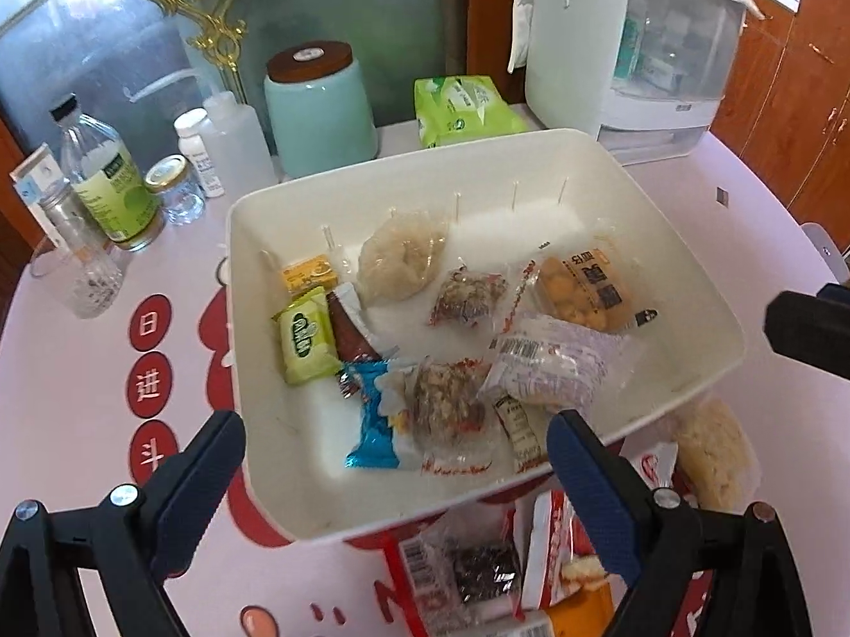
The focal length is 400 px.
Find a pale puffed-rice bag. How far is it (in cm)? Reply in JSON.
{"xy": [401, 263], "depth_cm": 29.8}
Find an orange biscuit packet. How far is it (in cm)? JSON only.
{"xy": [587, 292], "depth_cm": 26.1}
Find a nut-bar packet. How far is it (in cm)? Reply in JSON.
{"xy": [446, 404], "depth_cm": 24.3}
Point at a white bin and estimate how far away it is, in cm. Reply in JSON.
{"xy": [522, 154], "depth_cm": 31.3}
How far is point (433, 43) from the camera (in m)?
0.44
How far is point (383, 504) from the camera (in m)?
0.23
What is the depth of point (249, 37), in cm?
35.1
